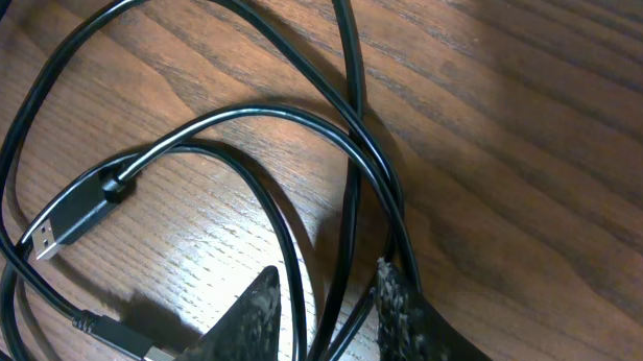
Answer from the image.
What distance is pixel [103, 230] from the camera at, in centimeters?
roughly 13 cm
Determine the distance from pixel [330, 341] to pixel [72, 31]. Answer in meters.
roughly 0.15 m
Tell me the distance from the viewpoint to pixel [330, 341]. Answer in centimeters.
roughly 11 cm
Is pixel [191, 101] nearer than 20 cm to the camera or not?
yes
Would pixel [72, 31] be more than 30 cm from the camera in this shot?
no
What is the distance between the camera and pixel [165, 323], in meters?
roughly 0.13 m
